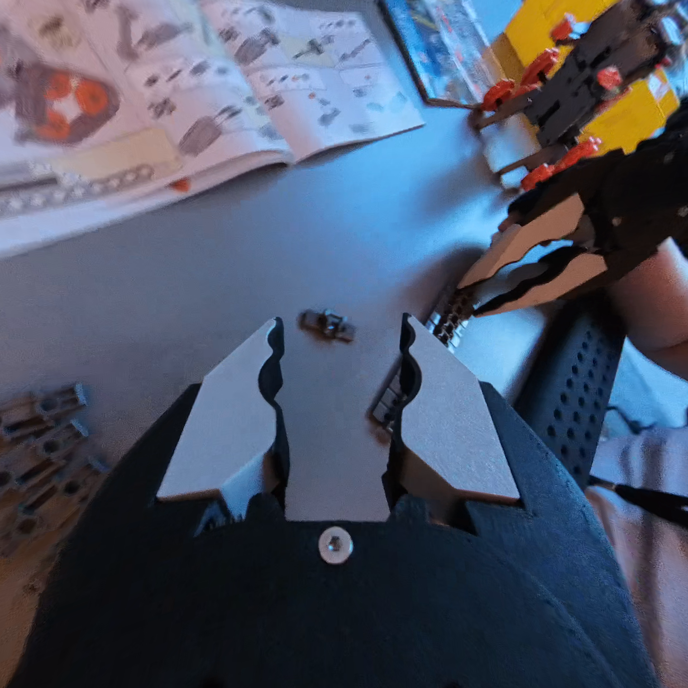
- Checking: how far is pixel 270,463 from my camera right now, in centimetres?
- The camera is 7 cm from pixel 270,463.
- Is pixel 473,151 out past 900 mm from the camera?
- No.
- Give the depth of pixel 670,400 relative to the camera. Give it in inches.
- Depth: 87 in.
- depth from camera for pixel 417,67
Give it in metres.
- Estimated at 0.31 m.
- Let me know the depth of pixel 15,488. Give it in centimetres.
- Close to 11 cm.
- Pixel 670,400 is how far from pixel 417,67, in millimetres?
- About 3174 mm.
